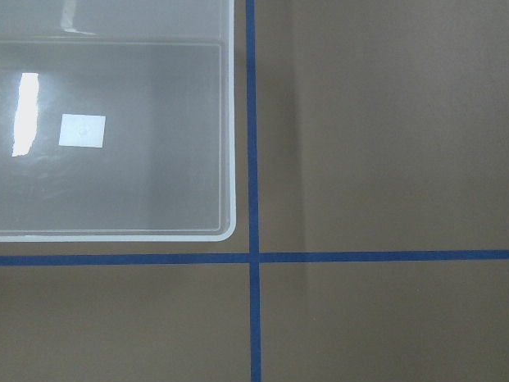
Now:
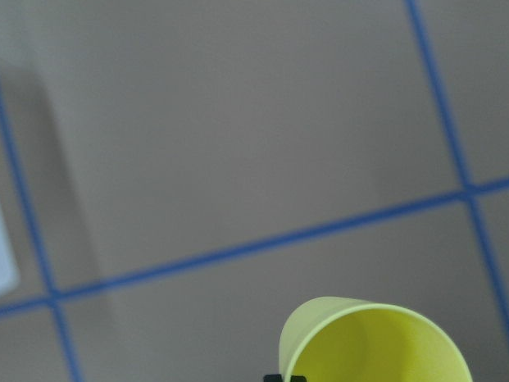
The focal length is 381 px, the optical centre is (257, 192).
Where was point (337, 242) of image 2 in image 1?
out of view
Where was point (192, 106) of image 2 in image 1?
[421, 113]
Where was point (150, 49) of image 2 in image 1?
[395, 59]
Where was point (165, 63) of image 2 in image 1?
[405, 73]
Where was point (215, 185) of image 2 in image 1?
[429, 181]
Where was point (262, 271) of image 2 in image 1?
[457, 266]
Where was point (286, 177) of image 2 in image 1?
[489, 190]
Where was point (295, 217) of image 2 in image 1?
[492, 226]
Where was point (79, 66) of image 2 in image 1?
[334, 55]
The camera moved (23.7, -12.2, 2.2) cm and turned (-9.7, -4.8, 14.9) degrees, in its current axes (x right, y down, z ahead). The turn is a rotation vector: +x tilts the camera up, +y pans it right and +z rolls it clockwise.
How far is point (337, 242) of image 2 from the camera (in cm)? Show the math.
Same point in image 1: out of view, so can't triangulate
Depth ≈ 34.9 cm
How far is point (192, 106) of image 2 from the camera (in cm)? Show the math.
Same point in image 1: (421, 113)
Lens distortion: small
Without the rotation = (421, 113) rotated by (9.7, 4.8, -14.9) degrees = (434, -11)
Shift in x = 434 - 192 = 242 px
Pixels from centre = 434 - 257 = 177 px
Depth = (focal length × move right - pixels from centre × move ahead) / shift = (381 × 23.7 - 177 × 2.2) / 242 = (9029.7 - 389.4) / 242 = 8640.3 / 242 = 35.7 cm
